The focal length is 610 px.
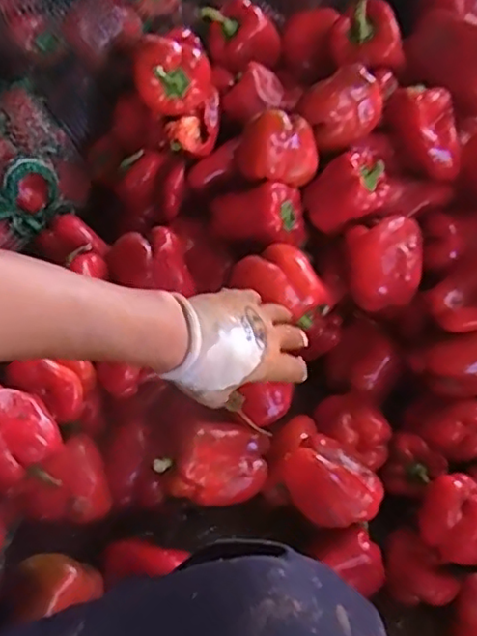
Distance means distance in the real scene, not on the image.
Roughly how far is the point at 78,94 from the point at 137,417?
483 mm

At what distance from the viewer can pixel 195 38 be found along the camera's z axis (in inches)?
33.69

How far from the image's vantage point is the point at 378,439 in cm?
66.4

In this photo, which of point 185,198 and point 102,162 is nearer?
point 185,198

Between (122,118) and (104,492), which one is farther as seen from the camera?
(122,118)

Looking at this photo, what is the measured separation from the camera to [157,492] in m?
0.661

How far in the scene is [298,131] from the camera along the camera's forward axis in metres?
0.692

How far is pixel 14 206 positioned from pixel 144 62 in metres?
0.219

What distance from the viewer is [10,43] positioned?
2.751ft

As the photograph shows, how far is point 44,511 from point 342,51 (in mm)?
654

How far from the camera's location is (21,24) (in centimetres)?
81.2

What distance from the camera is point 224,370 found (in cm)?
48.5

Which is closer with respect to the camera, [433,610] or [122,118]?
[433,610]

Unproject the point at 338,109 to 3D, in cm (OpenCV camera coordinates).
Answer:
(11.3, -23.5, 70.2)

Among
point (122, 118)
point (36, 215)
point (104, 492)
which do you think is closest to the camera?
point (104, 492)

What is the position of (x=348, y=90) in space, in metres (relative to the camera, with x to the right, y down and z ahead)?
(0.124, -0.257, 0.704)

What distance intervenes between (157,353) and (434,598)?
1.501 feet

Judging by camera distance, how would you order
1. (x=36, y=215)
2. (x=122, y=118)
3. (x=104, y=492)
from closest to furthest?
(x=104, y=492)
(x=36, y=215)
(x=122, y=118)

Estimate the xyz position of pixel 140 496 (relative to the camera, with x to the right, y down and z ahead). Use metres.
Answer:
(-0.107, 0.194, 0.660)

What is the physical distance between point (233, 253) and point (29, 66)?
16.60 inches

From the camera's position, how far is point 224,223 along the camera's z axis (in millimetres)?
707

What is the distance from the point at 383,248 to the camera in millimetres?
679

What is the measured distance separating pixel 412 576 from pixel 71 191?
1.994 feet
